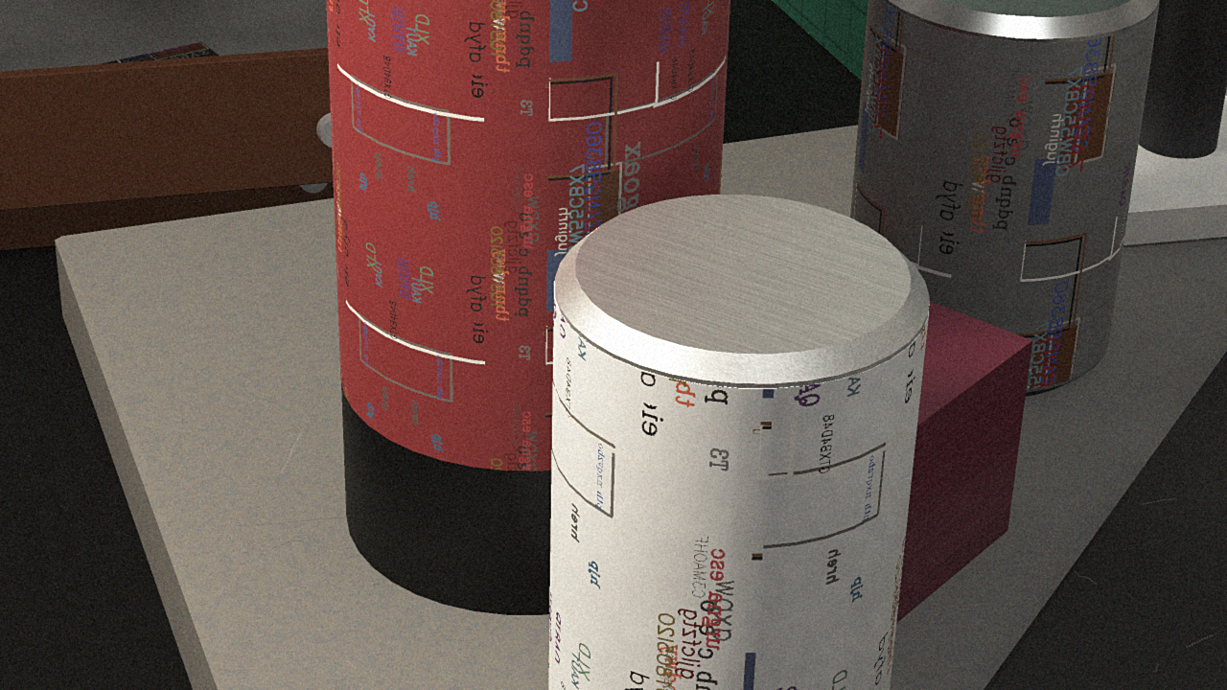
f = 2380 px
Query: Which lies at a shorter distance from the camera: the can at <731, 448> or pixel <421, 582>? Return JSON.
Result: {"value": "can at <731, 448>"}
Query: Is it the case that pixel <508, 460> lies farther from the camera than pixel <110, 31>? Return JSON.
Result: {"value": false}
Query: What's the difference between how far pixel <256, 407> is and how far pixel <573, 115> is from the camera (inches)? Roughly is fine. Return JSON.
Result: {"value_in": 5}
